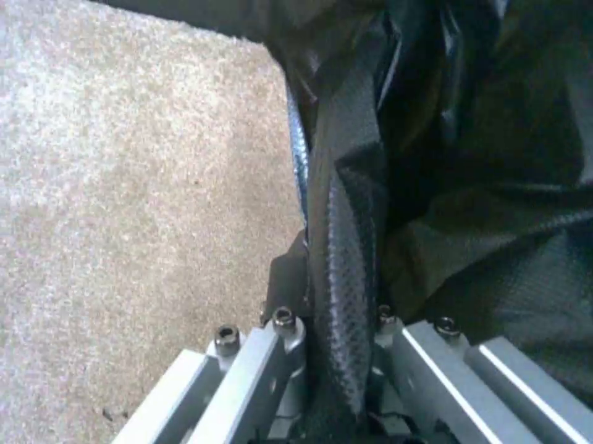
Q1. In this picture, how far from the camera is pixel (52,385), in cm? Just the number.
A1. 30.3

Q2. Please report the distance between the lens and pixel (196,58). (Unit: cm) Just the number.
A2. 43.9

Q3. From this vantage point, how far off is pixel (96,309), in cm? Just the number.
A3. 32.8

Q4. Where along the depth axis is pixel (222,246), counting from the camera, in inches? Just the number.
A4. 14.5

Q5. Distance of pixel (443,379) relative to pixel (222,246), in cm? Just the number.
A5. 32.0

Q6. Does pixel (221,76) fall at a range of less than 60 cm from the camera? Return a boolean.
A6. true

